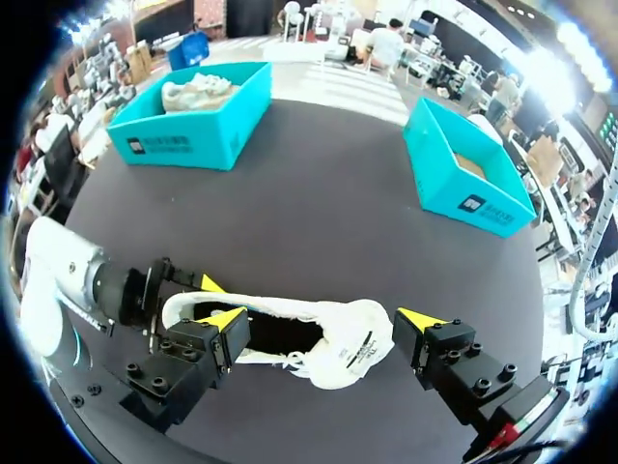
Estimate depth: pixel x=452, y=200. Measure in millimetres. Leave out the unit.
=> 361
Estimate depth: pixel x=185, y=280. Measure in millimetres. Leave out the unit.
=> 219
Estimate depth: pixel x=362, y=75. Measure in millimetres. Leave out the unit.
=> 2558
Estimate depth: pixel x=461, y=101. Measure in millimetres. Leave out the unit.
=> 3285
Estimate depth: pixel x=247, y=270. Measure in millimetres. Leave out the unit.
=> 296
